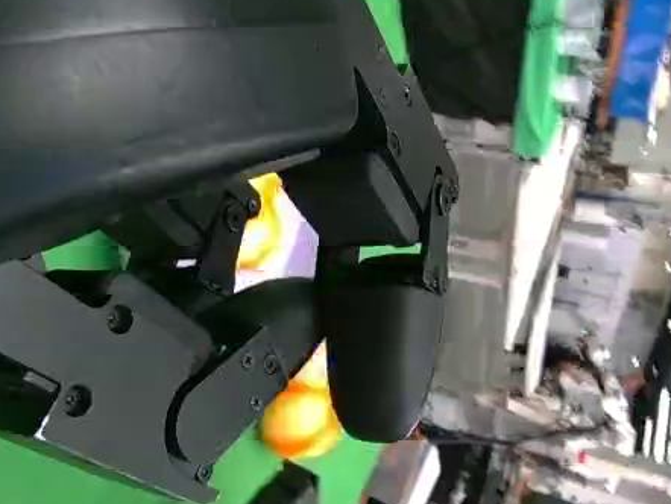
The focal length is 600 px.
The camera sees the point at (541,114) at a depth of 106.6cm.
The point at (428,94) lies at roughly 113.9cm from the camera.
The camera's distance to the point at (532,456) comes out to 276.0cm.
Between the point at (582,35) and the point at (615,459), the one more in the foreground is the point at (582,35).
